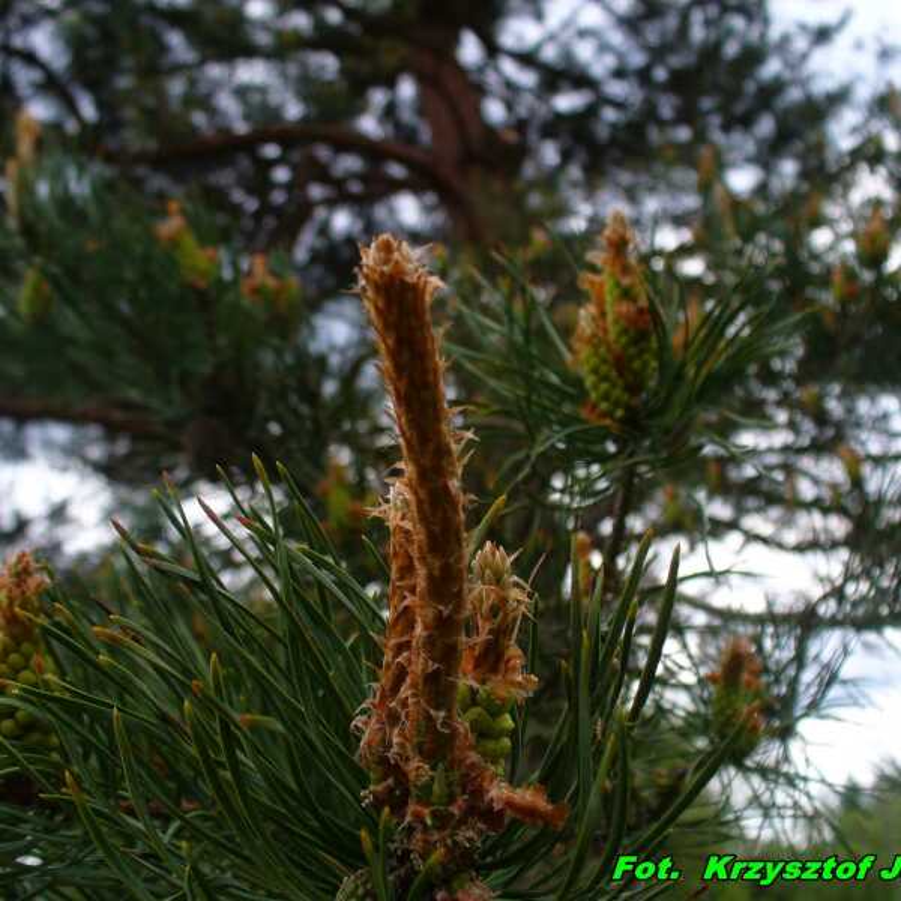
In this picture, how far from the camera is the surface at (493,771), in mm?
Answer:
About 211 millimetres.
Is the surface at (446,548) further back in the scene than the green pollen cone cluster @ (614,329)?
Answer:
No.
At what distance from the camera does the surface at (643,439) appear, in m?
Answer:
About 0.332 metres.
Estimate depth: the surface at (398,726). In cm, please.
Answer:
About 20.9 centimetres.
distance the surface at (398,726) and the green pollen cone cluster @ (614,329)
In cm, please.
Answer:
About 13.3 centimetres.
